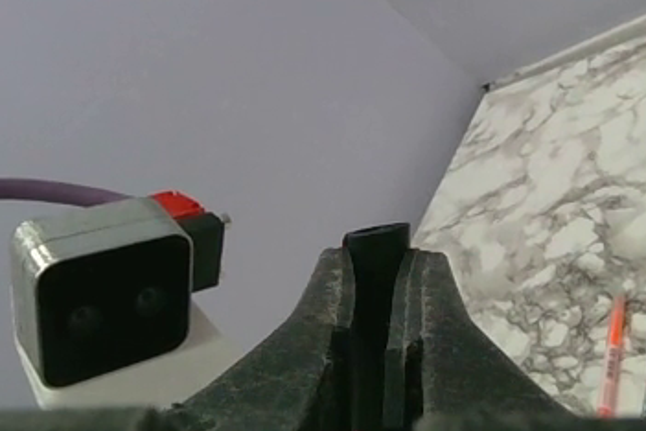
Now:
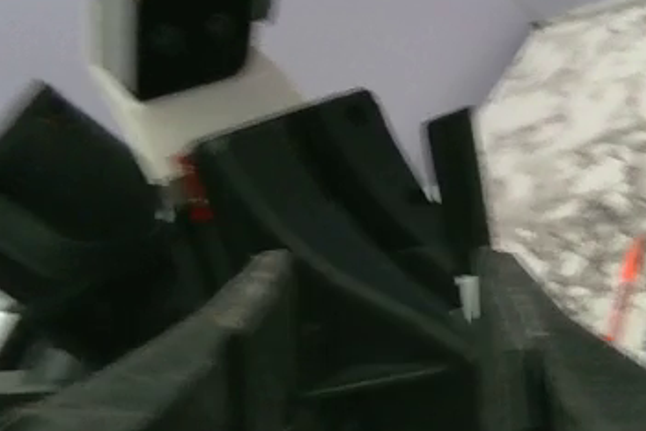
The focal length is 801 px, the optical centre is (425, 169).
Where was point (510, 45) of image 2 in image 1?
[463, 109]
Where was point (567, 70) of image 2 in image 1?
[523, 131]
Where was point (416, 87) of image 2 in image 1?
[378, 165]
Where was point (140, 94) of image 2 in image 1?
moved
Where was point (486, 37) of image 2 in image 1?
[438, 106]
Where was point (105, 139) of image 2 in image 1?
moved
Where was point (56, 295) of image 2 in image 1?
out of view
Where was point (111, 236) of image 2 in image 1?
hidden
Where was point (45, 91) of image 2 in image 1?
moved
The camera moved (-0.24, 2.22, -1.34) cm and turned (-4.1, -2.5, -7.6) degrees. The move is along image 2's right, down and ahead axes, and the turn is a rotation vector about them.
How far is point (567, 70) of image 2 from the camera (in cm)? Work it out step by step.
Same point in image 1: (523, 131)
Lens distortion: small
Without the rotation = (523, 131) rotated by (4.1, 2.5, 7.6) degrees = (567, 89)
Shift in y = 89 - 70 = 19 px
Pixels from centre = 89 - 169 = -80 px
Depth = (focal length * move down - pixels from centre * move ahead) / shift = (801 * 2.22 - (-80) * (-1.34)) / 19 = (1778.22 - 107.2) / 19 = 1671.02 / 19 = 87.9 cm
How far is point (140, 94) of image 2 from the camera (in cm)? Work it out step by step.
Same point in image 1: it moved, so can't triangulate
Estimated depth ~ 22.6 cm
